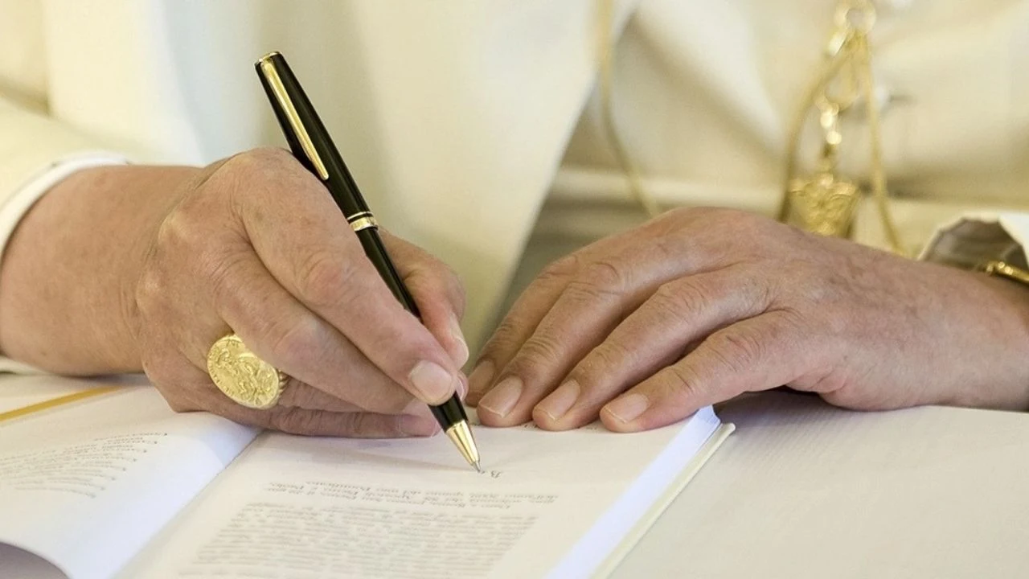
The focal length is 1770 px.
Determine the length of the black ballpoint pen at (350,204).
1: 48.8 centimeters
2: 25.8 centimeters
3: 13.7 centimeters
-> 3
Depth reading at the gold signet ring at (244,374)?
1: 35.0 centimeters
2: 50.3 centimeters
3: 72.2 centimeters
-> 2
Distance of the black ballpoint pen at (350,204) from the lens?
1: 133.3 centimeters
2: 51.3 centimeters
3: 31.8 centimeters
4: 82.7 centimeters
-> 2
